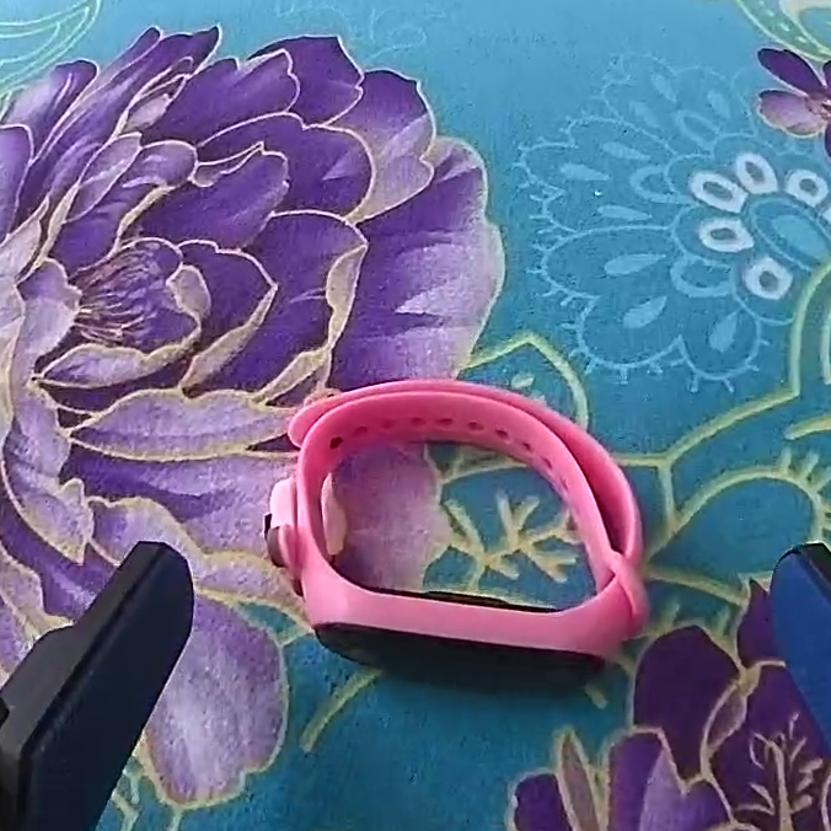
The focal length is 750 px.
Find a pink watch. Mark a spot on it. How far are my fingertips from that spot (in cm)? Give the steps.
Where the fingertips would meet: at (481, 550), depth ≈ 12.9 cm
Pink watch: at (433, 632), depth ≈ 10.2 cm
Forward = object depth - fingertip depth = 10.2 - 12.9 = -2.7 cm
Right of the fingertips ≈ -0.7 cm
Down from the fingertips ≈ 0.5 cm
Total distance = √(forward² + right² + down²) = √((-2.7)² + (-0.7)² + 0.5²) = 2.8 cm
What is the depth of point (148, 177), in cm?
17.9
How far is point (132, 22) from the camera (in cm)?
22.4
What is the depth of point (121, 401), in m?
0.144
